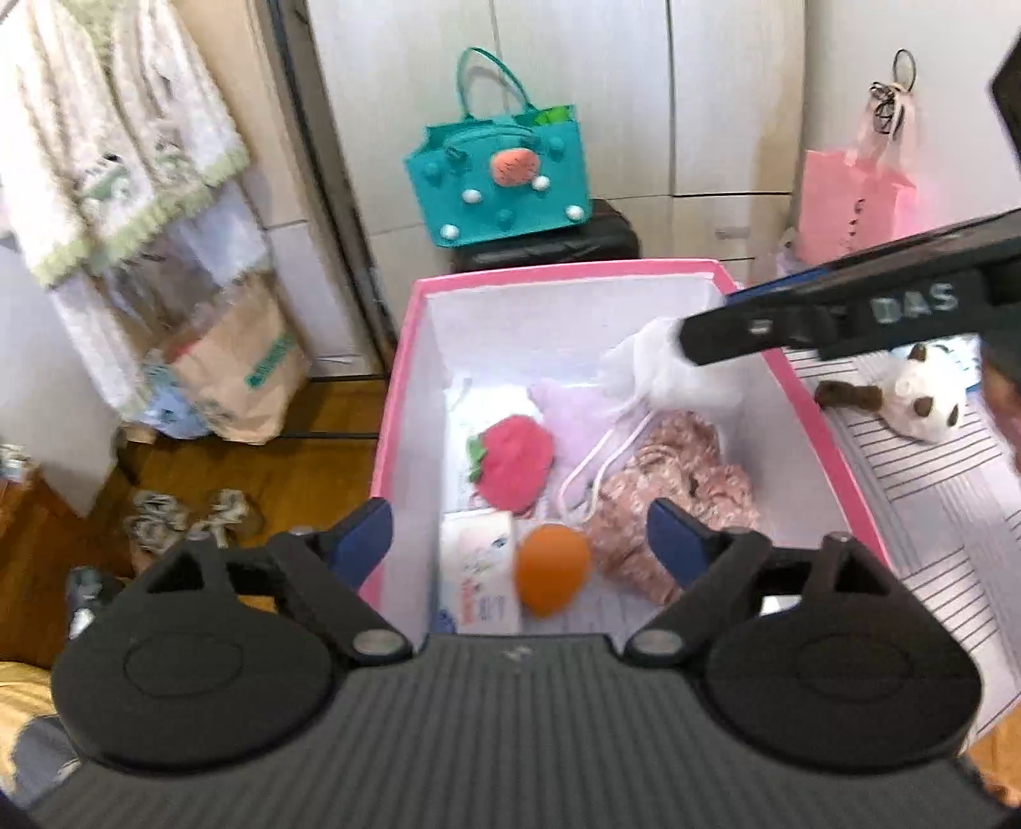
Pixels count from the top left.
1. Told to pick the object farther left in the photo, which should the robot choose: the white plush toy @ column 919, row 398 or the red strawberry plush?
the red strawberry plush
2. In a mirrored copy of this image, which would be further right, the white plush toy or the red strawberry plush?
the red strawberry plush
